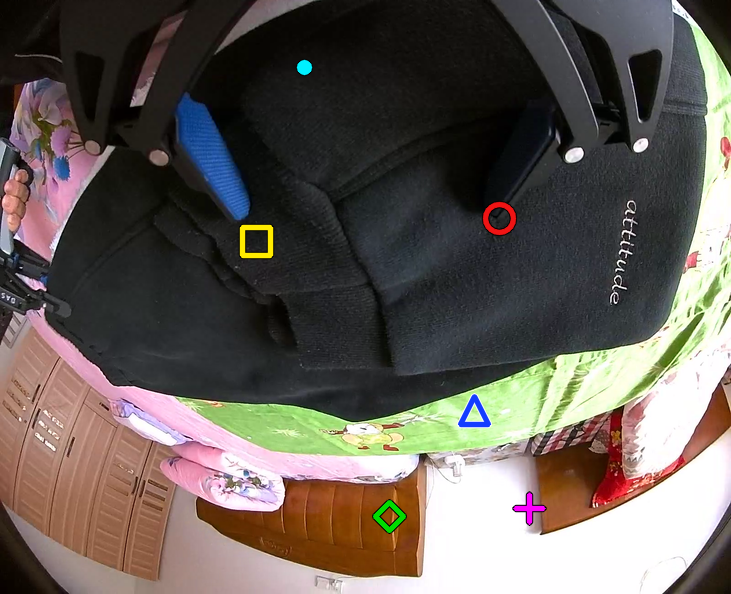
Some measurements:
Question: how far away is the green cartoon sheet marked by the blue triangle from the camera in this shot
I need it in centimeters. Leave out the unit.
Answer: 30

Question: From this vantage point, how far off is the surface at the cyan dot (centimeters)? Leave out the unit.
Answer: 7

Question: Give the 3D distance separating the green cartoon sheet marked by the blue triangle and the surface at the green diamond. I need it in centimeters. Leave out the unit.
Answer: 128

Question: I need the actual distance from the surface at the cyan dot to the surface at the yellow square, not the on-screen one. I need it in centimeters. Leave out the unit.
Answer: 8

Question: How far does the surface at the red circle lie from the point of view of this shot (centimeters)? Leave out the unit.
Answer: 10

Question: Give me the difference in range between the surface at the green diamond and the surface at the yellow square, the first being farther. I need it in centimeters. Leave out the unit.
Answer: 98

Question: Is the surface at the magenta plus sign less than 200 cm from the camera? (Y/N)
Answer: Y

